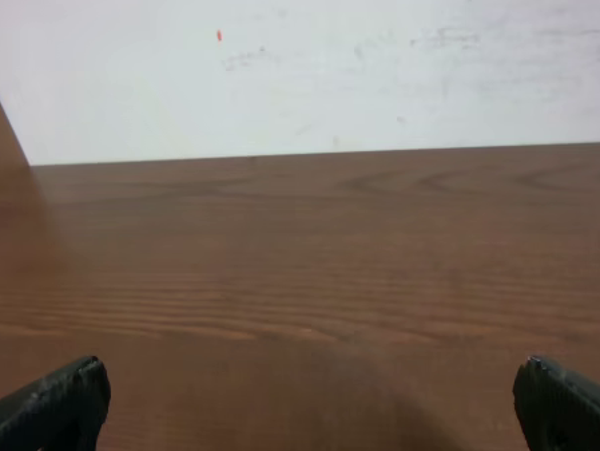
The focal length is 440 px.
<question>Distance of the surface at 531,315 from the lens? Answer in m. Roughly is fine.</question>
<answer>0.32 meters.</answer>
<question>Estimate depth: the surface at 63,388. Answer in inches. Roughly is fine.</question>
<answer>3 inches.</answer>
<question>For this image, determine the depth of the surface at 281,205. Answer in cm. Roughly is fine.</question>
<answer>50 centimeters.</answer>
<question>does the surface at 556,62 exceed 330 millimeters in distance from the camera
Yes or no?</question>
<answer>Yes.</answer>
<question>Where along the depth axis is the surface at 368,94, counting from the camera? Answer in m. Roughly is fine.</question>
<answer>0.56 meters.</answer>
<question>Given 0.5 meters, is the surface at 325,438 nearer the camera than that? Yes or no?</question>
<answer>Yes.</answer>
